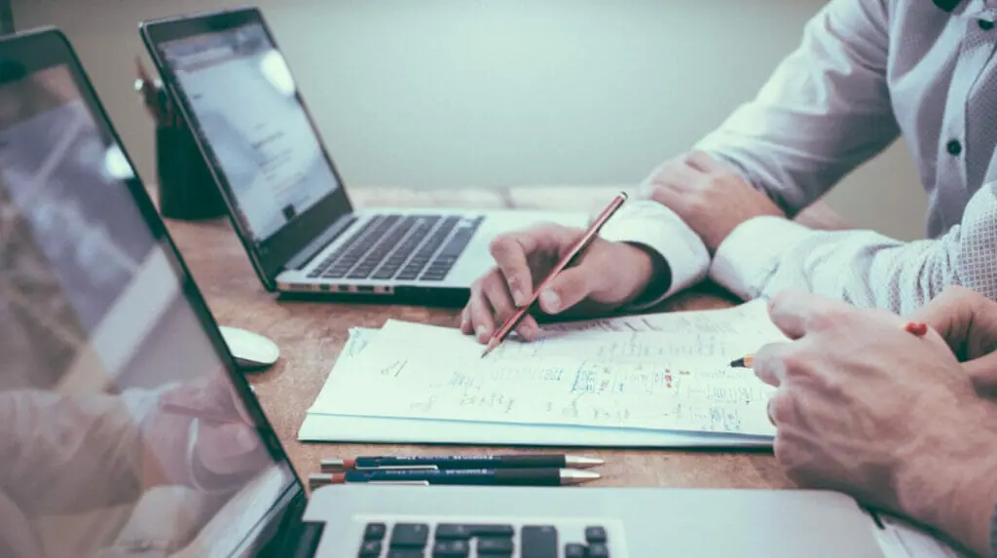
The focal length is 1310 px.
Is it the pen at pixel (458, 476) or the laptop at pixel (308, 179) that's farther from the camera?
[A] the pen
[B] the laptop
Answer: [B]
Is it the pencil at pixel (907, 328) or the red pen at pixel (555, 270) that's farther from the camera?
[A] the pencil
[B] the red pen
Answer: [B]
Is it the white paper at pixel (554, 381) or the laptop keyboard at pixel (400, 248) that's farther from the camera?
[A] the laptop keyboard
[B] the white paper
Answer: [A]
